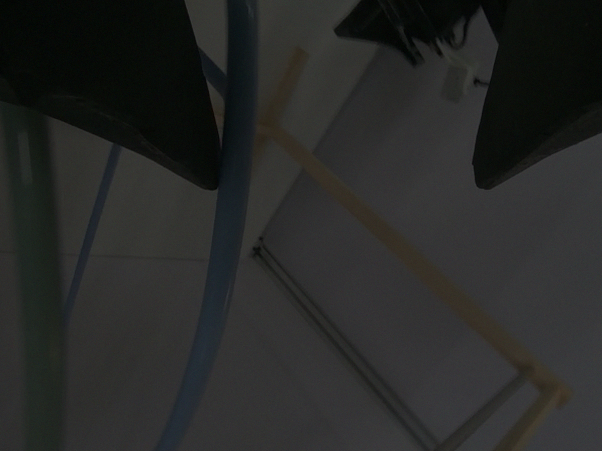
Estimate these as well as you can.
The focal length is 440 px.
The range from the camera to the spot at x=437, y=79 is 815 millimetres.
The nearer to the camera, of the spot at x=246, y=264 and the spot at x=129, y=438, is the spot at x=129, y=438.
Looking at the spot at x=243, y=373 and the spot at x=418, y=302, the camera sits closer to the spot at x=243, y=373.
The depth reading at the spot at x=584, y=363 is 612 millimetres.
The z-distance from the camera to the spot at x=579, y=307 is 625 millimetres.
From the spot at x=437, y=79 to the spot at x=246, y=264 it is 554 millimetres.
